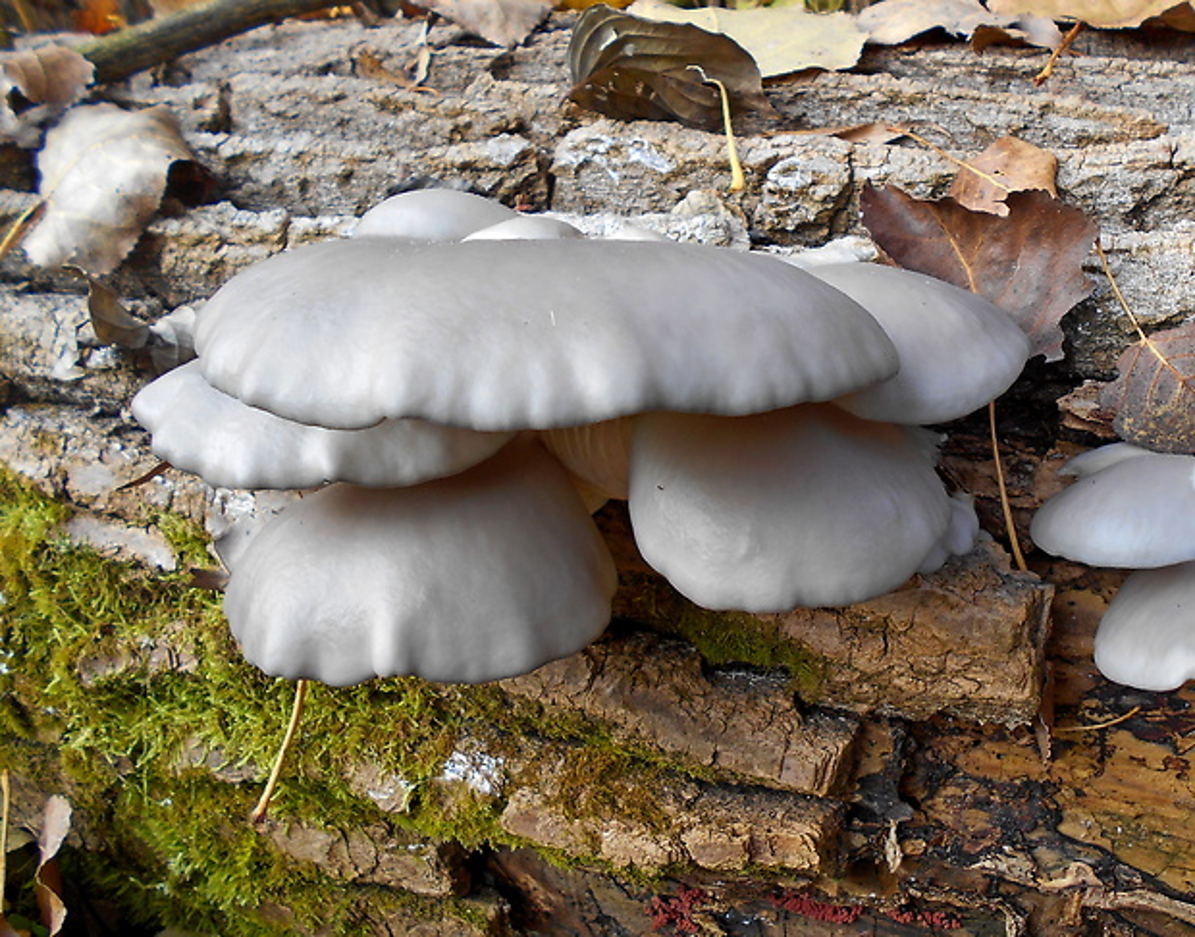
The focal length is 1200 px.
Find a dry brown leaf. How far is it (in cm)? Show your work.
Position in the image: (993, 253)
Edges: (862, 207), (1089, 288)
Apparent span = √((1089 − 862)² + (288 − 207)²) = 241 px
True span ≈ 5.7 cm
Distance from the camera = focal length × true span / apparent span = 1200 × 5.7 / 241 = 28.4 cm
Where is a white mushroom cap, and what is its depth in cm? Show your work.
Position in the image: (531, 336)
Edges: (195, 336), (889, 342)
Apparent span = √((889 − 195)² + (342 − 336)²) = 694 px
True span ≈ 11.5 cm
Distance from the camera = focal length × true span / apparent span = 1200 × 11.5 / 694 = 19.9 cm
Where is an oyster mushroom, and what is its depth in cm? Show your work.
Position in the image: (424, 577)
Edges: (224, 608), (606, 550)
Apparent span = √((606 − 224)² + (608 − 550)²) = 386 px
True span ≈ 7.8 cm
Distance from the camera = focal length × true span / apparent span = 1200 × 7.8 / 386 = 24.2 cm
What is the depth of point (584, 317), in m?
0.196
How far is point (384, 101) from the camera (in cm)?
37.1
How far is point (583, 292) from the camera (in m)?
0.200
